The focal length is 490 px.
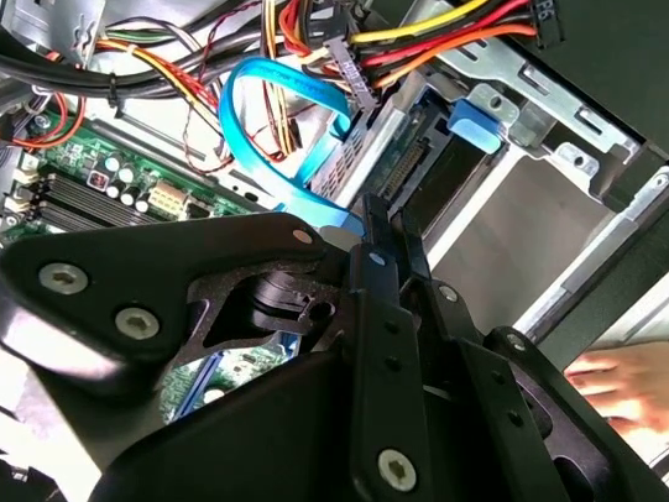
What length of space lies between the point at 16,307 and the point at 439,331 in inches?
3.02

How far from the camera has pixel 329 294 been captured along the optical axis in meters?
0.113

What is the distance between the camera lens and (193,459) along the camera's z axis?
6.3 centimetres

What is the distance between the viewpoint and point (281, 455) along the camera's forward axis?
2.69 inches

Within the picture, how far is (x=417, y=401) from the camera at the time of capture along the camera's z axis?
76 millimetres

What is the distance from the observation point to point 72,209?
1.009 ft

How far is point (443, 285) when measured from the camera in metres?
0.124

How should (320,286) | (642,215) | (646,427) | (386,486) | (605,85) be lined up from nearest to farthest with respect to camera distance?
(386,486) < (320,286) < (605,85) < (642,215) < (646,427)

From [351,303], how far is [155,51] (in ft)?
0.782

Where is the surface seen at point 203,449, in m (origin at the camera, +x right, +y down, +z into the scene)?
(-0.017, 0.026, 0.065)

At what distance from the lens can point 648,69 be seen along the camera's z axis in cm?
12.9

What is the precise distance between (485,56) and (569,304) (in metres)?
0.092

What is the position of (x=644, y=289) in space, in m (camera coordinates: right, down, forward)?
(0.107, 0.013, 0.164)

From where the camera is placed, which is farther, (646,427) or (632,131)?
(646,427)

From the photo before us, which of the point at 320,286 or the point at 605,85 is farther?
the point at 605,85

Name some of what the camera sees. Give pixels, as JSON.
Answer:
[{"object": "blue data cable", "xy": [267, 132]}]

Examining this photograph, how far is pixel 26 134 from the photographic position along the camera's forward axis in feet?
0.939
